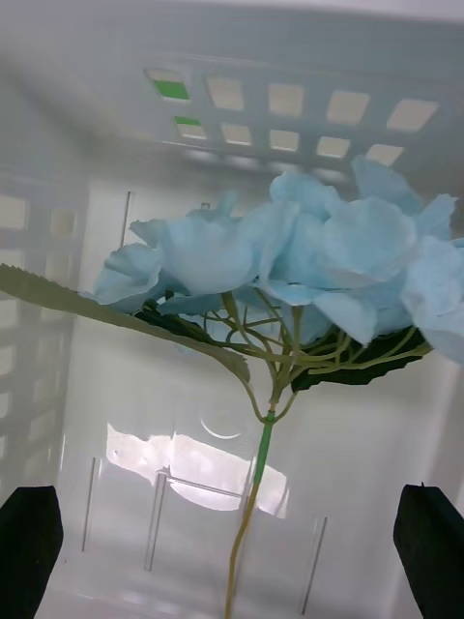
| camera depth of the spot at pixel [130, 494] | 0.26 metres |
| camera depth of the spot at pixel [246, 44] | 0.12 metres |
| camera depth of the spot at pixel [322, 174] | 0.21 metres |
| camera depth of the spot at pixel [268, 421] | 0.24 metres |
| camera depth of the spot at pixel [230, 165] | 0.22 metres |
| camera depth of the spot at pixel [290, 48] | 0.12 metres |
